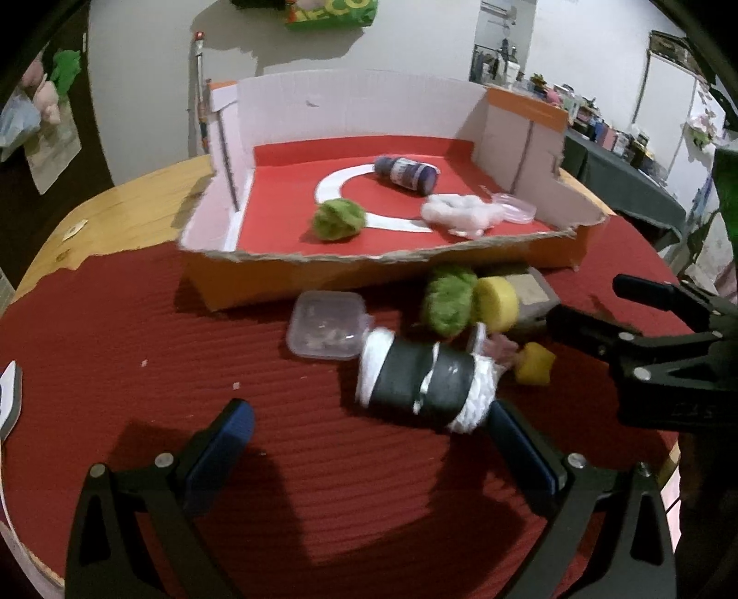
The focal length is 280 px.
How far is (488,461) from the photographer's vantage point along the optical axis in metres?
0.10

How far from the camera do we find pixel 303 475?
0.10m

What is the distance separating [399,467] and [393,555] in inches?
1.49

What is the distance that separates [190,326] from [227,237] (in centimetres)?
7.0

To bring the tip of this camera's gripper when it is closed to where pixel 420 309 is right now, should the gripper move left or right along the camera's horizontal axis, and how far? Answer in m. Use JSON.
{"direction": "right", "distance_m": 0.026}

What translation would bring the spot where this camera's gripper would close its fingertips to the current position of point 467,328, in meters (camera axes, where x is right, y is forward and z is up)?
(0.050, 0.009, 0.030)

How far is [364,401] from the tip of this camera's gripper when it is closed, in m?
0.02

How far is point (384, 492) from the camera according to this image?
0.313ft

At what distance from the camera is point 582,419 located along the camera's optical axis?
0.11 m

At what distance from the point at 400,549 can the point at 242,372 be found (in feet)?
0.34

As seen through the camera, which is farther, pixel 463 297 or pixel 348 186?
pixel 348 186

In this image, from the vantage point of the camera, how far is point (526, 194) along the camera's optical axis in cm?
23.3

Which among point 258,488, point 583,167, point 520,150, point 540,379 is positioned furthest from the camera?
point 583,167

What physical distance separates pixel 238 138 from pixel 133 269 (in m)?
0.15

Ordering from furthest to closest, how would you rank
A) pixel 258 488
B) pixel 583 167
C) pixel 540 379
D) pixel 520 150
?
pixel 583 167 → pixel 520 150 → pixel 540 379 → pixel 258 488

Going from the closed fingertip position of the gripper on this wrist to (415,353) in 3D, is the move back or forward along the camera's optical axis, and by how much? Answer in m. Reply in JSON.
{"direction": "back", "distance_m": 0.019}

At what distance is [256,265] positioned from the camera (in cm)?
11.0

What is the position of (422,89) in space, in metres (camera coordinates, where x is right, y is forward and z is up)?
(0.057, 0.226, 0.249)

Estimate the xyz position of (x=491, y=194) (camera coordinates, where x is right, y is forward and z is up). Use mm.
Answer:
(124, 247, 127)

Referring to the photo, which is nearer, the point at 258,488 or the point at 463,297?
the point at 258,488

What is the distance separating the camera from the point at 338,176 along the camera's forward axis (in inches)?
9.73

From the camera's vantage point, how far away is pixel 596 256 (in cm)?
20.9

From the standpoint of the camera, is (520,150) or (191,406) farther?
(520,150)

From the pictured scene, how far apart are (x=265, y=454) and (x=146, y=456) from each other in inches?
2.56

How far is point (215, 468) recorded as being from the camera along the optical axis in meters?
0.07

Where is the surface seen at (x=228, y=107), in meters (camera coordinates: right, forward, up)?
(-0.116, 0.161, 0.174)

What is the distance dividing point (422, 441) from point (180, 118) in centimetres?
141.7
